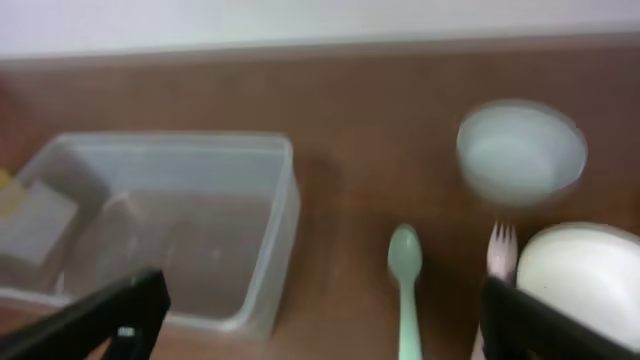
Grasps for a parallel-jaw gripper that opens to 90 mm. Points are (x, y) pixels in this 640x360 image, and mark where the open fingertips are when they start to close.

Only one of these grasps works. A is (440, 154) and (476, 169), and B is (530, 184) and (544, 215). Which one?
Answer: B

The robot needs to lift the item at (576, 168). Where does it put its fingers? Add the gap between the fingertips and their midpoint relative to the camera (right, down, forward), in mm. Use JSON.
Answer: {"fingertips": [[541, 165], [587, 196]], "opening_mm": 50, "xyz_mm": [255, 2, 333]}

